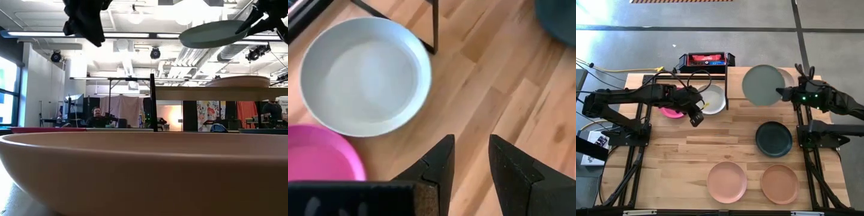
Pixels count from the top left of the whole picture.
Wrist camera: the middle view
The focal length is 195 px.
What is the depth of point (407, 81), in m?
0.33
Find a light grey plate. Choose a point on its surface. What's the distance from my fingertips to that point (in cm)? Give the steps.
Where the fingertips would meet: pixel (474, 143), depth ~ 11.0 cm
Light grey plate: pixel (366, 75), depth ~ 32.3 cm
Forward = object depth - fingertip depth = 32.3 - 11.0 = 21.3 cm
Right of the fingertips ~ -16.1 cm
Down from the fingertips ~ -7.5 cm
Total distance = sqrt(forward**2 + right**2 + down**2) = sqrt(21.3**2 + (-16.1)**2 + (-7.5)**2) = 27.7 cm
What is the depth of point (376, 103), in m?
0.32
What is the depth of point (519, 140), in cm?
33.9
